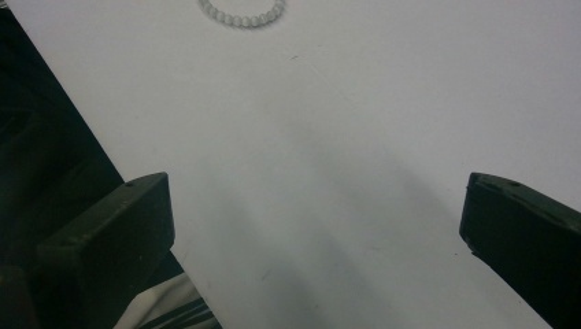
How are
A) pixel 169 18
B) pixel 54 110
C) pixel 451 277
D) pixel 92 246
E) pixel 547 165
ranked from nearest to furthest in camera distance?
pixel 92 246 < pixel 451 277 < pixel 547 165 < pixel 169 18 < pixel 54 110

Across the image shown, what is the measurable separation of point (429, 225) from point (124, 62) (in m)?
0.196

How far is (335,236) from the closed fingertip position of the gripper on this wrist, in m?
0.043

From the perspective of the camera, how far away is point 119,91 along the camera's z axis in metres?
0.170

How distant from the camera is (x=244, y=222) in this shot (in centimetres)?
14.4

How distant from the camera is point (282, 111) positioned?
17.0 centimetres

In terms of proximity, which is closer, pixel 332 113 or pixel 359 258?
pixel 359 258

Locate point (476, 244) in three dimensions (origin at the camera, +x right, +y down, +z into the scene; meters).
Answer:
(0.054, 0.023, 0.086)

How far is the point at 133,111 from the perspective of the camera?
165mm

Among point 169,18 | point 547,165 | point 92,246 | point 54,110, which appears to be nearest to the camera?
point 92,246

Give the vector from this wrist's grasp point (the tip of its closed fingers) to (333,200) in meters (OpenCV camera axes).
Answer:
(0.013, 0.010, 0.038)

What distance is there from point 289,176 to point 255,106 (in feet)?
0.153

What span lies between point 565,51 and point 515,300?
17.2 centimetres

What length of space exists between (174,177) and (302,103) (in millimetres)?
81

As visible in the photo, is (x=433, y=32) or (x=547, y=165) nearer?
(x=547, y=165)

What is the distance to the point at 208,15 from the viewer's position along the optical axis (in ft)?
0.643

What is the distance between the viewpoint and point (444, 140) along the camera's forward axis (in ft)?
0.547

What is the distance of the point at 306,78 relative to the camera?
0.179m

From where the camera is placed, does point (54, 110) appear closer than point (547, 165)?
No

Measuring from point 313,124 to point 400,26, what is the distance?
10.0 cm

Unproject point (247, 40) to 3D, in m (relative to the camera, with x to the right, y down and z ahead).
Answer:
(-0.027, -0.079, 0.189)

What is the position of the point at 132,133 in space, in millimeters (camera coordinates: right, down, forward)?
(-85, -17, 160)

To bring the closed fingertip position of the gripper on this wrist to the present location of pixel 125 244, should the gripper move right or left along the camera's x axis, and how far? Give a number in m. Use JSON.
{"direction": "left", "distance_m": 0.046}

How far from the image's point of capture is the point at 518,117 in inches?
6.90

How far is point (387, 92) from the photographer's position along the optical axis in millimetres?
178

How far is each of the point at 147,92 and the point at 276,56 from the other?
79 millimetres

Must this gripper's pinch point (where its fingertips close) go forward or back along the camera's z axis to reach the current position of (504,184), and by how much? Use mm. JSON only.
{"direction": "back", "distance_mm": 32}
